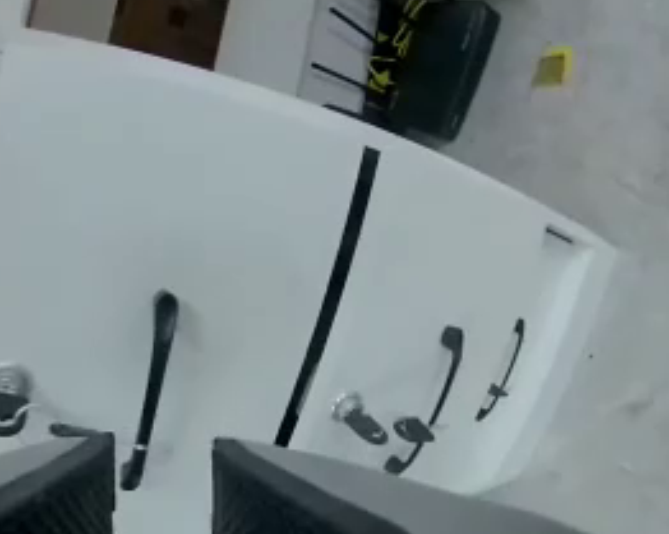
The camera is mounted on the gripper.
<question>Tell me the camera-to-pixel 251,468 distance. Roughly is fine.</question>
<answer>~3 inches</answer>
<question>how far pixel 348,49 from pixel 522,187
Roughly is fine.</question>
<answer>~15 inches</answer>
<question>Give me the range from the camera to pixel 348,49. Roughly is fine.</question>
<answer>~27 inches</answer>
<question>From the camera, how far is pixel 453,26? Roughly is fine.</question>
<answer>~29 inches</answer>
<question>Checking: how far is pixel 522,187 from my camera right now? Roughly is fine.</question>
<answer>~26 inches</answer>
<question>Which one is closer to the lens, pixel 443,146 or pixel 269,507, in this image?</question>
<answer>Pixel 269,507</answer>
